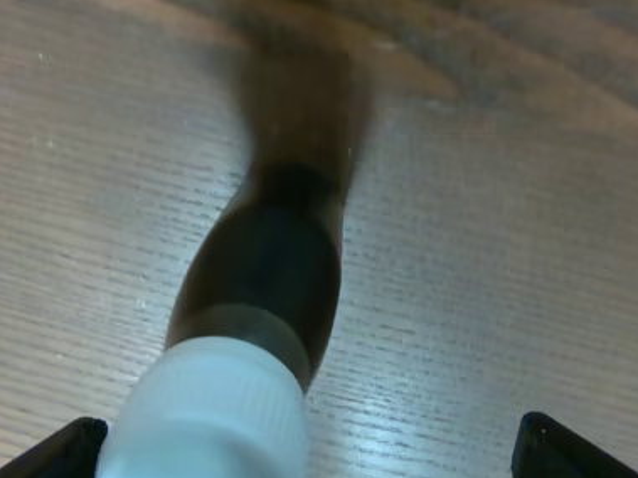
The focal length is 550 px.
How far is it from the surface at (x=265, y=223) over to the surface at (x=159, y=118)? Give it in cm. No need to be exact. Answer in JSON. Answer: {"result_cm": 7}
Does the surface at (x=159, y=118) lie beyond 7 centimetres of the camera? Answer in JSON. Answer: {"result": true}
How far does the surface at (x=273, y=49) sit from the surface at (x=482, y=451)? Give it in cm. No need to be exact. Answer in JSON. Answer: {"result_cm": 16}
